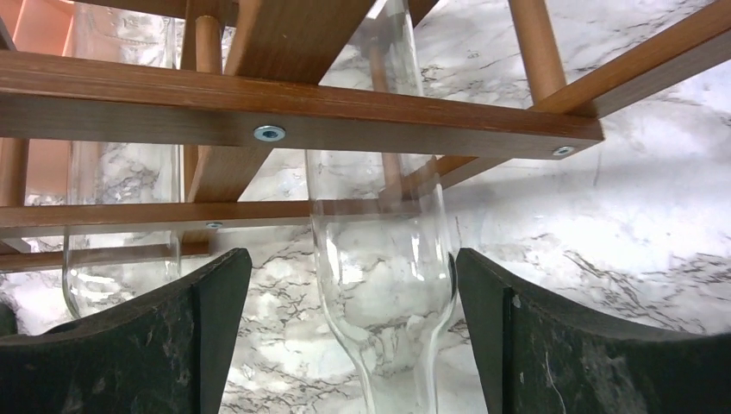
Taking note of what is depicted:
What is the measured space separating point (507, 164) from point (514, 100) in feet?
0.13

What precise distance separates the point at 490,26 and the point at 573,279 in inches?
6.43

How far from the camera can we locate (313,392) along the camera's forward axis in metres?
0.23

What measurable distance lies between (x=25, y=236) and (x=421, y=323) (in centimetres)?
16.6

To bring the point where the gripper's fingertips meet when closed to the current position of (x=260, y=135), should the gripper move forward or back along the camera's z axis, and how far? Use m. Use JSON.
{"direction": "back", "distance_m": 0.058}

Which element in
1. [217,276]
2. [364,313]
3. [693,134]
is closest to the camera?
[217,276]

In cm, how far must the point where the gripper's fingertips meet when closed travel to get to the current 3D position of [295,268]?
11.5

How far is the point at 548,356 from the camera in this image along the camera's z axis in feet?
0.25

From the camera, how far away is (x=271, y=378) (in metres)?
0.24

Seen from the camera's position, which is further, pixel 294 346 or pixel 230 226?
pixel 294 346

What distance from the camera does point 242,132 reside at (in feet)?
0.29

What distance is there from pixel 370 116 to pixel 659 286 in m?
0.18

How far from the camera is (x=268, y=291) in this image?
0.26 metres

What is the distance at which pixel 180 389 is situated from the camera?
0.307 ft

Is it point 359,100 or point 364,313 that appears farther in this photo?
point 364,313

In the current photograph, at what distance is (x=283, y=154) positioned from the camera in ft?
0.90

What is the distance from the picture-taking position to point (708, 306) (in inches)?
7.06

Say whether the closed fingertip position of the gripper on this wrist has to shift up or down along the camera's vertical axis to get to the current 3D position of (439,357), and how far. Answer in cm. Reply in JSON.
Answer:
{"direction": "down", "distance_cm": 6.6}

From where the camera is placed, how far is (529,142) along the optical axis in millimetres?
124

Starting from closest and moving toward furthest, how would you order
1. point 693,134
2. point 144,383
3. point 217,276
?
point 144,383, point 217,276, point 693,134

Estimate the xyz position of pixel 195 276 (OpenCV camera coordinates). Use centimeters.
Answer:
(-5.2, 2.0, 11.2)

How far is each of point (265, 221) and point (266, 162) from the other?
10.2 centimetres

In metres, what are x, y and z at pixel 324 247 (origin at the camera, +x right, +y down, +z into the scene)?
(-0.016, 0.015, 0.143)

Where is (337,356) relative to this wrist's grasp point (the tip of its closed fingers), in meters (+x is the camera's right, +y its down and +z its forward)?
(-0.014, 0.073, 0.084)

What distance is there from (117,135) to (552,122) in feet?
0.41

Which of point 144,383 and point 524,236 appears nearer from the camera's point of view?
point 144,383

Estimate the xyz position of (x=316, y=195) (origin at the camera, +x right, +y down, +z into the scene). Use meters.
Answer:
(-0.020, -0.005, 0.144)
